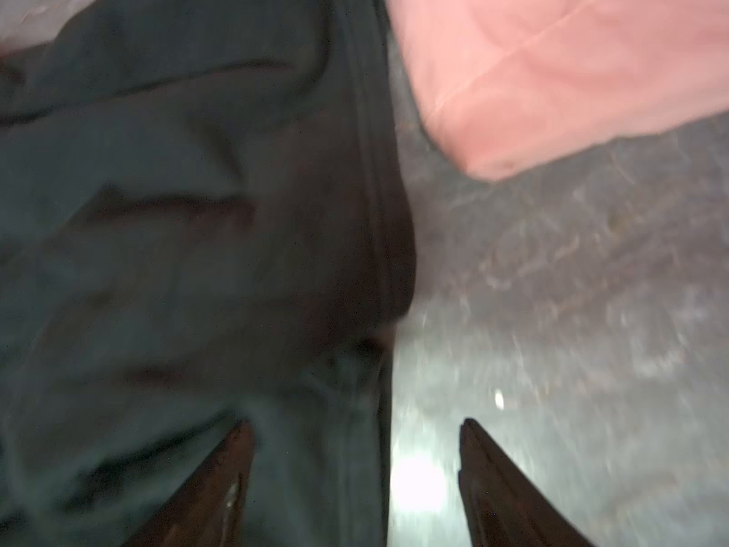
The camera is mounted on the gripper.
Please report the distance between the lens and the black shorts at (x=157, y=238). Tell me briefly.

Around 5.5 inches.

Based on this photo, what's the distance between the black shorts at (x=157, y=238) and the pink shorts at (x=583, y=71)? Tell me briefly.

Estimated: 7.5 inches.

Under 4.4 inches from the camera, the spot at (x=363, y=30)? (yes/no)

no

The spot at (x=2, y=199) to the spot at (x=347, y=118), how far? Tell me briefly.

Estimated: 7.3 inches.

